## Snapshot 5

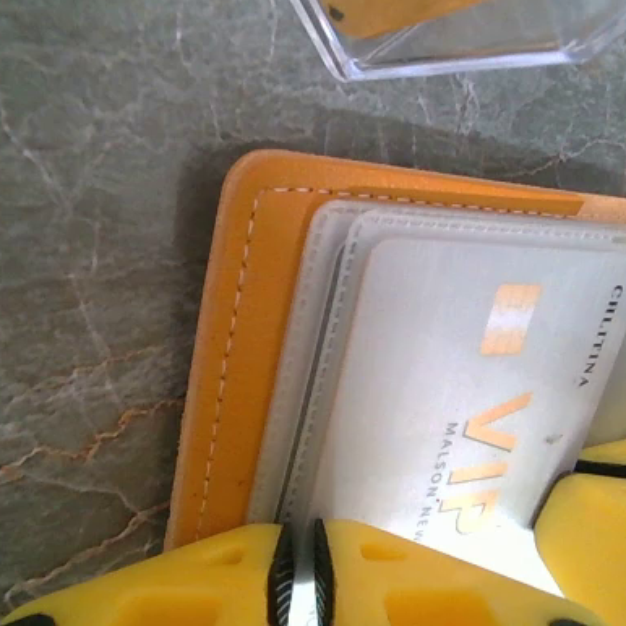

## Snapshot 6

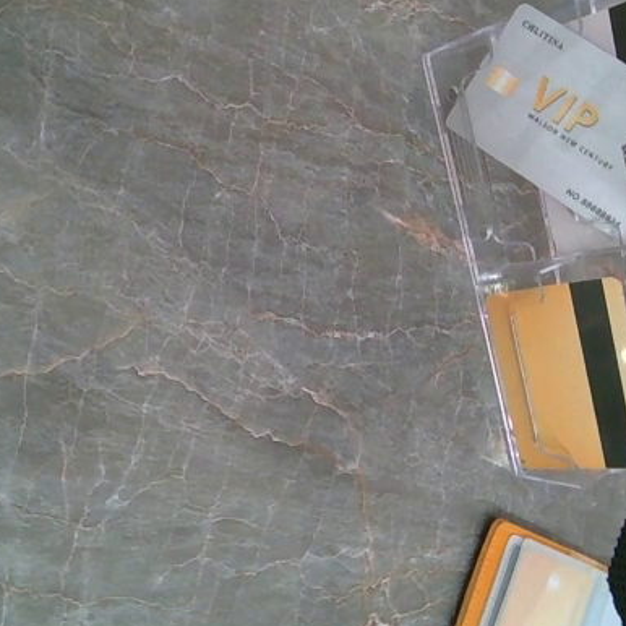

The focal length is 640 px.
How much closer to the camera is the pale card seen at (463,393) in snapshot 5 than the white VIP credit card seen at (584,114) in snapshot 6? 15.0 centimeters
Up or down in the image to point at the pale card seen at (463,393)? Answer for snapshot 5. Up
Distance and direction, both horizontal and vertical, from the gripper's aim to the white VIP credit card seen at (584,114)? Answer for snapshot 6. Right by 10.8 centimeters, up by 3.5 centimeters
